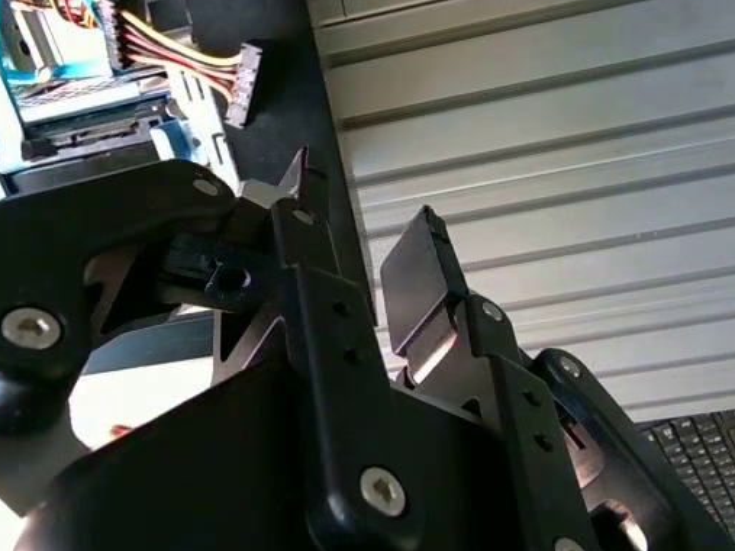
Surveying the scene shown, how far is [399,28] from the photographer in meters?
0.329

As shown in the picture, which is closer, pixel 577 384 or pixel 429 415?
pixel 429 415

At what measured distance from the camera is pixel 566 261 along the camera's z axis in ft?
1.359

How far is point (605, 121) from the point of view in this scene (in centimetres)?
36.3

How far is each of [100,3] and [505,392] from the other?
0.498 ft

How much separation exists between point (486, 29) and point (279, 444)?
318 mm

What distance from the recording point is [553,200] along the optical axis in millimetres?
390

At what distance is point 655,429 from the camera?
1.940 feet

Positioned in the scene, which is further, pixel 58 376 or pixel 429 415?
pixel 429 415

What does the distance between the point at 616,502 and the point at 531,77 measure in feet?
0.969

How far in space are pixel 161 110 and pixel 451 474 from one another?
16.9cm

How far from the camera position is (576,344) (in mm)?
452

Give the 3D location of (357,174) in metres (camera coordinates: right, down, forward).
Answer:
(-0.007, -0.066, 0.376)

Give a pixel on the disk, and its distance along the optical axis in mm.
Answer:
(87, 103), 200 mm

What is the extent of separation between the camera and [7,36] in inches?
12.22

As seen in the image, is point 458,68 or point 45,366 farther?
point 458,68

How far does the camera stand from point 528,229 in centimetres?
40.1

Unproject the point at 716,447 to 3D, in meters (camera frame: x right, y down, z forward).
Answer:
(0.353, 0.174, 0.607)
